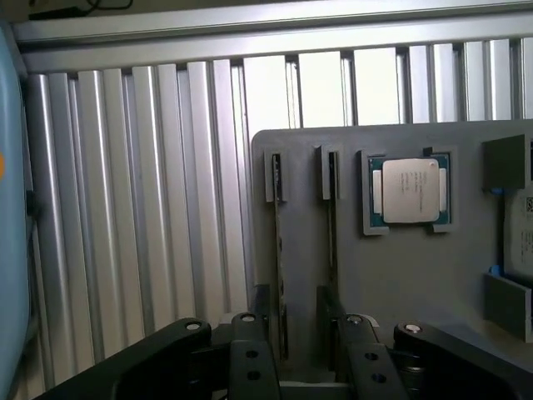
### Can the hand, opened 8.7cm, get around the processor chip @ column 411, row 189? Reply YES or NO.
YES

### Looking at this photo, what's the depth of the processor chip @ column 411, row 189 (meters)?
About 0.215m from the camera.

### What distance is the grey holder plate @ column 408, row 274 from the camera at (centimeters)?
23.2cm.

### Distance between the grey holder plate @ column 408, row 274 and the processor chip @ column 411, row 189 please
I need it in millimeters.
roughly 62mm

